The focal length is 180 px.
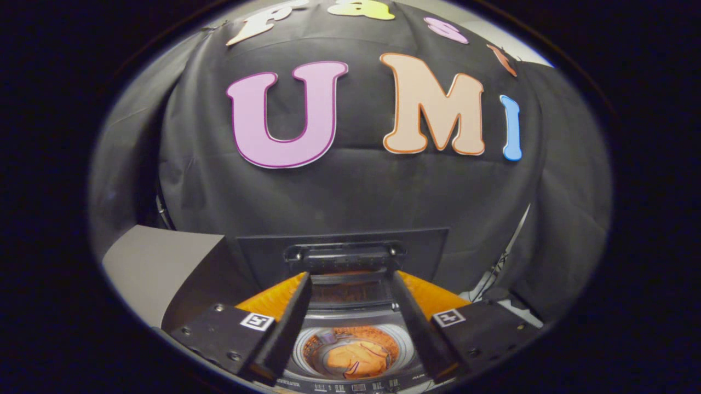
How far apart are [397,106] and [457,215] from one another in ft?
1.285

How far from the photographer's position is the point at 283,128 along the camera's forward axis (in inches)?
13.50

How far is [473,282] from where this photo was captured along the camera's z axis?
27.18 inches

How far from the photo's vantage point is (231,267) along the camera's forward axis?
224 millimetres

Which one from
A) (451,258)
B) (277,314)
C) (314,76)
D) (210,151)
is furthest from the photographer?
(451,258)

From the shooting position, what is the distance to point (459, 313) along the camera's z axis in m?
0.062

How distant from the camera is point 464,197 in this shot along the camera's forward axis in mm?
459

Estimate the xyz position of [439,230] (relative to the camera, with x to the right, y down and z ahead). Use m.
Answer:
(0.160, 0.057, 0.308)

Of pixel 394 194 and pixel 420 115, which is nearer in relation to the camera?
pixel 420 115

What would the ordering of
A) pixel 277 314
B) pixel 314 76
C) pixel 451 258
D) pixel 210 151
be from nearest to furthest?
pixel 277 314 < pixel 314 76 < pixel 210 151 < pixel 451 258

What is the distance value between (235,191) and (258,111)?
243 millimetres

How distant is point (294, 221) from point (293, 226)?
0.020 metres

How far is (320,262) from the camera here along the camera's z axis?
0.274 m

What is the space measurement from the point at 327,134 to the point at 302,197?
17.8cm

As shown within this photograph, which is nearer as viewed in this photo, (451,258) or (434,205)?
(434,205)

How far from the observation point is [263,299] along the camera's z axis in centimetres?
8.7

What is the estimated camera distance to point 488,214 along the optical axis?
0.502 m

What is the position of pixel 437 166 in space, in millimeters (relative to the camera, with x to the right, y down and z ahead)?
(209, -110, 408)

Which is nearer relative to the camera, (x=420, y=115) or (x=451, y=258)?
(x=420, y=115)

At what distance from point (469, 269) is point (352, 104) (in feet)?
2.687

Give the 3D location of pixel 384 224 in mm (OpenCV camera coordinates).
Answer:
(80, 62, 467)

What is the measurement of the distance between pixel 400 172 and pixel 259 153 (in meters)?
0.334

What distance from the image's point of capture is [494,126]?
371mm
